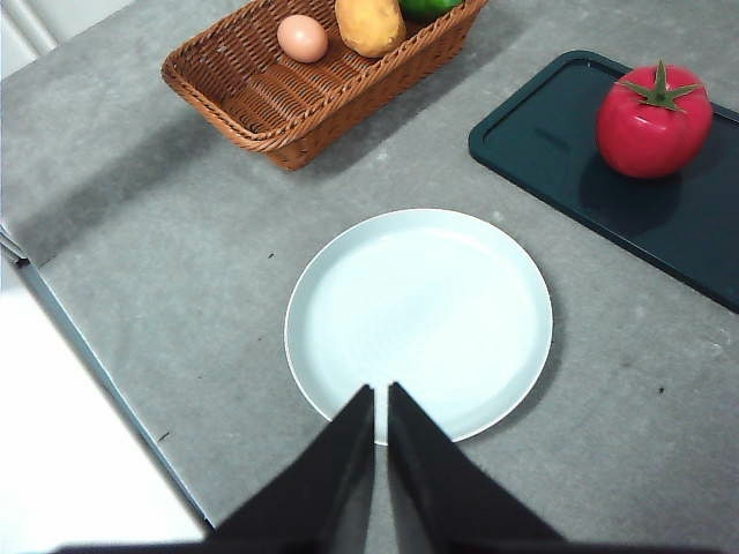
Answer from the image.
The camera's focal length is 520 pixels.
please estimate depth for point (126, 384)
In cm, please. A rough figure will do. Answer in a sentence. Point (126, 384) has a depth from the camera of 39 cm.
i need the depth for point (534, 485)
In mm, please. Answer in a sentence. Relative to the camera, point (534, 485) sits at a depth of 309 mm.
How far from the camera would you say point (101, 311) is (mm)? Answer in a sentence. The distance from the camera to point (101, 311) is 432 mm.
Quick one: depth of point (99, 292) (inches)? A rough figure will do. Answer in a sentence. From the viewpoint of this photo, point (99, 292) is 17 in away.
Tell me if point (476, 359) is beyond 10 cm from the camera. Yes
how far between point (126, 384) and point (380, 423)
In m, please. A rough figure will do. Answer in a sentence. Measured in 3D, the distance from point (126, 384) to point (380, 423) is 0.20 m.
